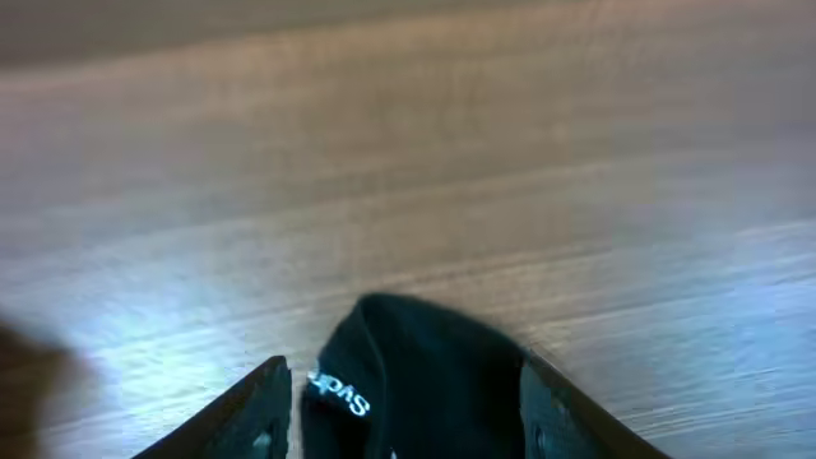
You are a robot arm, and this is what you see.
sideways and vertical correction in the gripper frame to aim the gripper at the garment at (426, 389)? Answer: Right by 0.3 inches; down by 2.4 inches.
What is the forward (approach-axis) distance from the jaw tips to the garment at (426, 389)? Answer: About 2.1 inches.
